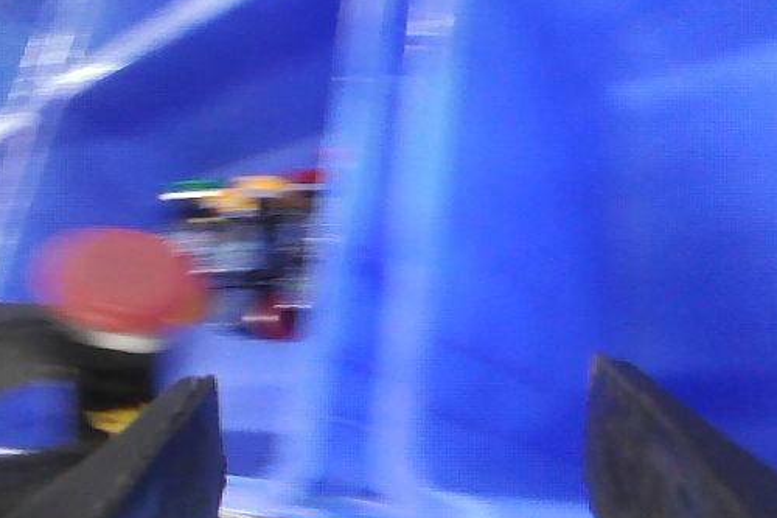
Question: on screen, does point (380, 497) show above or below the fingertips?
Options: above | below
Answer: below

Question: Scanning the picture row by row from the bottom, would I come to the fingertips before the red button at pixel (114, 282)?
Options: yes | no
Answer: yes

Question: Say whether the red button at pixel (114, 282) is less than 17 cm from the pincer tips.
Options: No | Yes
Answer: Yes

